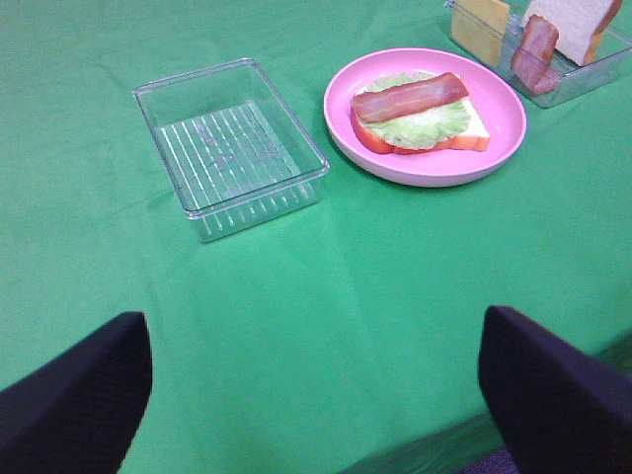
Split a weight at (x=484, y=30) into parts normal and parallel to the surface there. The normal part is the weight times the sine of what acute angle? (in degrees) 7
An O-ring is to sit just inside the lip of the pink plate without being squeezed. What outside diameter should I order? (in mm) 198
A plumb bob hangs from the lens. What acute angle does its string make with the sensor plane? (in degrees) 54
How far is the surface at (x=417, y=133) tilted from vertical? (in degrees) 86
